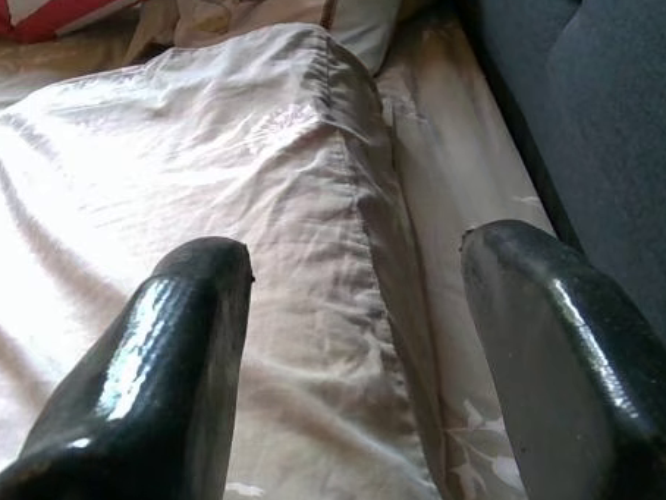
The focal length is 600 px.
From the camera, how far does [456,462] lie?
14.45 inches

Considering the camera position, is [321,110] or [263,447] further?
[321,110]

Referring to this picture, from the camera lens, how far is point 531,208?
0.553 m

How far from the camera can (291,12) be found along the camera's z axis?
0.743 metres

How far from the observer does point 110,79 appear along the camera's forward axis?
0.596 meters

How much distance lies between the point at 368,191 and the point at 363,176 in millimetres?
17

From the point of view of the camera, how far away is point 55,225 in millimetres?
416

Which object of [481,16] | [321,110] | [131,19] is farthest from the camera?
[131,19]

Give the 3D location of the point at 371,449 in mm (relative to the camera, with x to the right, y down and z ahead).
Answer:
(17, 87, 256)

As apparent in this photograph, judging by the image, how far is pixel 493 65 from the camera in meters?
0.679

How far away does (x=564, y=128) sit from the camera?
468 millimetres

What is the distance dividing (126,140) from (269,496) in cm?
35.7

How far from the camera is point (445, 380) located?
411mm

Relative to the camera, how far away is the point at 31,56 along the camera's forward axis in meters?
0.877

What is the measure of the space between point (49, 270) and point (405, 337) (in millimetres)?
230

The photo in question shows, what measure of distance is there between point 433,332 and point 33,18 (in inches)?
29.54

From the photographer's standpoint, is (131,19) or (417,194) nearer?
(417,194)

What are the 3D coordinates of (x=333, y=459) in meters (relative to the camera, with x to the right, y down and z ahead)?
(0.000, 0.089, 0.249)

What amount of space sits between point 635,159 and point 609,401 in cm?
33.0

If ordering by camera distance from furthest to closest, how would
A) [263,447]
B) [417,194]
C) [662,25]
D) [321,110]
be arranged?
[417,194] → [321,110] → [662,25] → [263,447]

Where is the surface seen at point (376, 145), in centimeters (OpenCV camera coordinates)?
(3.7, -8.9, 50.9)

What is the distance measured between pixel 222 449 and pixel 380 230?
0.327 metres

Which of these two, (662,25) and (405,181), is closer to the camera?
(662,25)
